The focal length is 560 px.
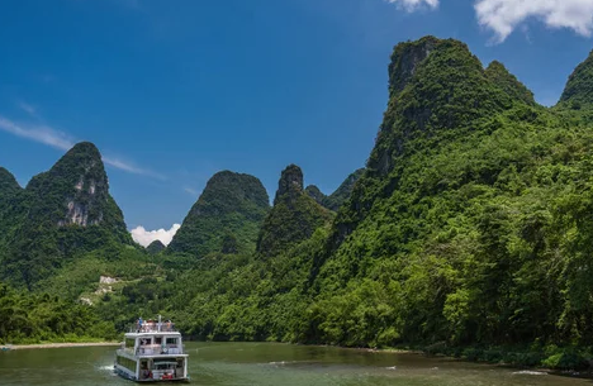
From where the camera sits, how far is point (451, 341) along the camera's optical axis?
5461 cm

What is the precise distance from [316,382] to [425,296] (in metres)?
26.4

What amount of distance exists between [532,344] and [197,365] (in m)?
31.0

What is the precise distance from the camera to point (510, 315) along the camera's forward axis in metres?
45.6

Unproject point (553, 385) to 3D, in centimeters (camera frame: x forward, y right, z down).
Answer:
(2936, 1371, 1029)

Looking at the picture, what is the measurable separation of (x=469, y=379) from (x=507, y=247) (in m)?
15.0

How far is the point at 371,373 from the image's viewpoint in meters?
39.4

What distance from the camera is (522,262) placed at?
144 feet

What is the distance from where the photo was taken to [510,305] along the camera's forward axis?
44.6 metres

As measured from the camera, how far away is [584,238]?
32.6 meters

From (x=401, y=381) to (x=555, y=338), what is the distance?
602 inches

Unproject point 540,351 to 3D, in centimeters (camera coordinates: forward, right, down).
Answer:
(4066, 1803, 1171)

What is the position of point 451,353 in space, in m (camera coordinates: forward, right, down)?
(52.88, 14.82, 15.36)

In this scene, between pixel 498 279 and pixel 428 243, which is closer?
pixel 498 279

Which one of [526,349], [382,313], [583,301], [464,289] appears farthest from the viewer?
[382,313]

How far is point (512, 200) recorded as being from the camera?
219 ft

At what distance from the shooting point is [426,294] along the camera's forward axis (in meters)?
58.5

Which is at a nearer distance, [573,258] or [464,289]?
[573,258]

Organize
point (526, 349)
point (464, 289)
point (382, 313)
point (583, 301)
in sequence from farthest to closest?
1. point (382, 313)
2. point (464, 289)
3. point (526, 349)
4. point (583, 301)

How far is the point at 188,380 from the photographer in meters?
38.3

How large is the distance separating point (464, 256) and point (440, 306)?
5.81 metres

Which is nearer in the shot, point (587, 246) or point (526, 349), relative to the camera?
point (587, 246)

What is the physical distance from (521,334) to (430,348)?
13036 millimetres
